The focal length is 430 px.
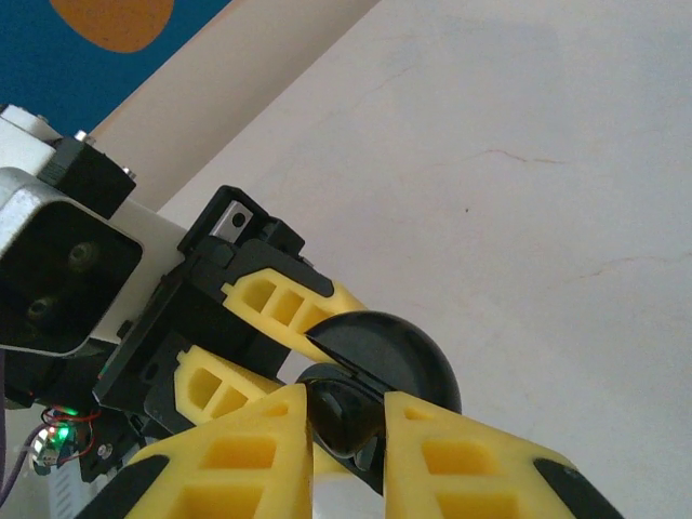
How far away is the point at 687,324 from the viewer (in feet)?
0.80

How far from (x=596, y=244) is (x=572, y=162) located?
83mm

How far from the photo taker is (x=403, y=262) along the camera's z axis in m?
0.37

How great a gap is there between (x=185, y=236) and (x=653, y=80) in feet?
1.29

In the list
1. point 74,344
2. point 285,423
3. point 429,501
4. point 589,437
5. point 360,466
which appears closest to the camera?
point 429,501

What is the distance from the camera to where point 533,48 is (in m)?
0.44

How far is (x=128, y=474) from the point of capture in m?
0.06

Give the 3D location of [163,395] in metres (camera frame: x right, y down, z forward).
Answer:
(-0.059, 0.044, 0.138)

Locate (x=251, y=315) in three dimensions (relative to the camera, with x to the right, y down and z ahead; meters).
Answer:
(-0.030, 0.018, 0.139)

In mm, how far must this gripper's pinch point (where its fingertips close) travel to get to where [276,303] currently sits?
55

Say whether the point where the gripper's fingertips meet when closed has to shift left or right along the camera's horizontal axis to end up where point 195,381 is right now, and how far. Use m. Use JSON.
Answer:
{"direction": "left", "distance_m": 0.049}

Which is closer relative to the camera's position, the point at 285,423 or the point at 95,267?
the point at 285,423

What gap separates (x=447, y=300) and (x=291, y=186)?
0.27 meters

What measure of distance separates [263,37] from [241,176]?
271mm

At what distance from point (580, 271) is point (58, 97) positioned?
669 millimetres

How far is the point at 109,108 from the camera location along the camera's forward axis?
62.0cm

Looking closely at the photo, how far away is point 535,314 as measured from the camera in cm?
29.1

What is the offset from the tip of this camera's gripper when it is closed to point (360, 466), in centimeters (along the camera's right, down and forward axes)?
(0.3, 1.7, 0.9)

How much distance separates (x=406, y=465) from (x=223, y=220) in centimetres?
13.1

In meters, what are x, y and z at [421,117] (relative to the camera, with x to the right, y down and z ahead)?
(0.086, -0.158, 0.470)

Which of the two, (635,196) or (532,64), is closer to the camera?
(635,196)

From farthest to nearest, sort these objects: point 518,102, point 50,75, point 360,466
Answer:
point 50,75
point 518,102
point 360,466

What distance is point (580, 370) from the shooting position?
258mm

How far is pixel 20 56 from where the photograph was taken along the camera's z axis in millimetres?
540

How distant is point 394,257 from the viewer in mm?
379

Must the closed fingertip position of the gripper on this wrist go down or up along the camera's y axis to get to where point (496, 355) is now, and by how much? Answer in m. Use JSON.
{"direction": "down", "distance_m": 0.031}

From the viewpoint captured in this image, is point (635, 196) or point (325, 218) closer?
point (635, 196)
